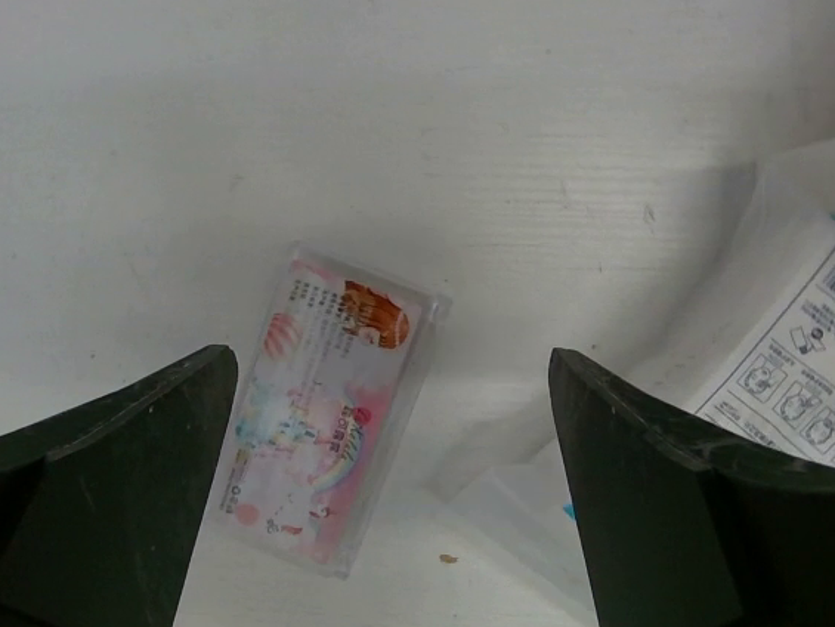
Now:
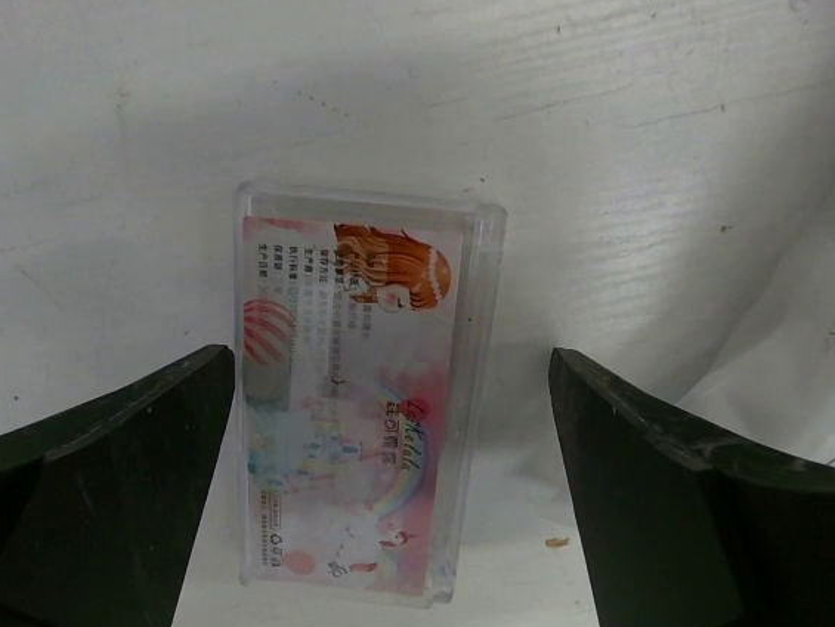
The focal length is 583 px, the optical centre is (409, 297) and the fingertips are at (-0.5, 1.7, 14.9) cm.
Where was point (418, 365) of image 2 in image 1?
[372, 385]
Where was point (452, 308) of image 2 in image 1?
[404, 353]
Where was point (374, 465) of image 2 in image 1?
[323, 449]
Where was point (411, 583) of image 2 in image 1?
[322, 552]
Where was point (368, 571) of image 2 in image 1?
[294, 534]
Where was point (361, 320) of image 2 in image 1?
[344, 344]
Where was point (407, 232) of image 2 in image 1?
[389, 297]
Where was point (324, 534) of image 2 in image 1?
[271, 495]
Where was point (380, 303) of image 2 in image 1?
[359, 337]
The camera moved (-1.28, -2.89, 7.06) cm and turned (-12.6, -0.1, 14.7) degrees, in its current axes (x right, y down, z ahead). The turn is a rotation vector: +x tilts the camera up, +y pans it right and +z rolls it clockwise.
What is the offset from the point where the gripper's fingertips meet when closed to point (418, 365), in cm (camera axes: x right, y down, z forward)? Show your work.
In image 1: (372, 385)
Lens distortion: small
Corrected for the turn = (372, 385) rotated by (12.6, 0.1, -14.7) degrees = (380, 264)
Parallax in y = 264 - 365 = -101 px
Pixels from centre = 264 - 297 = -33 px
Depth = (focal length × move down - pixels from centre × move ahead) / parallax = (583 × (-2.89) - (-33) × 7.06) / (-101) = (-1684.87 - (-232.98)) / (-101) = -1451.89 / (-101) = 14.4 cm
Right of the camera = (x - centre x) × depth / focal length = (418 - 409) × 14.4 / 583 = 0.2 cm
Down from the camera = (y - centre y) × depth / focal length = (365 - 297) × 14.4 / 583 = 1.7 cm
Offset = (right, down, depth) - fingertips = (0.2, 1.7, 14.4) - (-0.5, 1.7, 14.9) = (0.7, 0.0, -0.5) cm
Between the fingers? yes
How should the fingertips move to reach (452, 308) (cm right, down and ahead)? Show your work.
In image 1: (404, 353)
Lens distortion: small
Corrected for the turn = (404, 353) rotated by (12.6, 0.1, -14.7) degrees = (403, 225)
Parallax in y = 225 - 308 = -83 px
Pixels from centre = 225 - 297 = -72 px
Depth = (focal length × move down - pixels from centre × move ahead) / parallax = (583 × (-2.89) - (-72) × 7.06) / (-83) = (-1684.87 - (-508.32)) / (-83) = -1176.55 / (-83) = 14.2 cm
Right of the camera = (x - centre x) × depth / focal length = (452 - 409) × 14.2 / 583 = 1.0 cm
Down from the camera = (y - centre y) × depth / focal length = (308 - 297) × 14.2 / 583 = 0.3 cm
Offset = (right, down, depth) - fingertips = (1.0, 0.3, 14.2) - (-0.5, 1.7, 14.9) = (1.5, -1.4, -0.7) cm
Between the fingers? maybe
